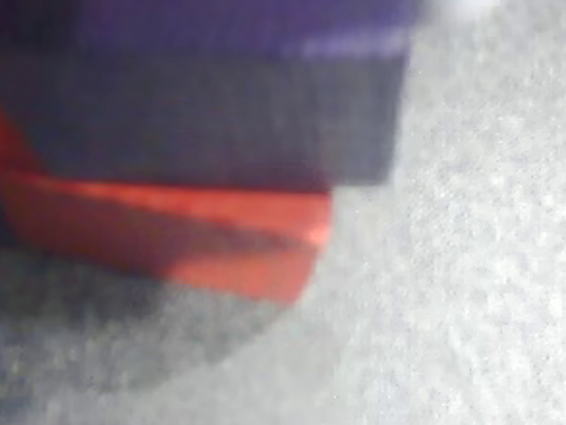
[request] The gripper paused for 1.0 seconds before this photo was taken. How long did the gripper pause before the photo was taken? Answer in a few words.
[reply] 1.0 seconds
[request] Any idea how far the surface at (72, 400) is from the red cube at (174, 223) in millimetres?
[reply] 18 mm
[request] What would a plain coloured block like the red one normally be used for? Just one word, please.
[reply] Stacking
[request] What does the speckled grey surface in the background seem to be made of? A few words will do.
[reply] Carpet or woven fabric
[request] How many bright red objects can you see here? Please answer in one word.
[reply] One
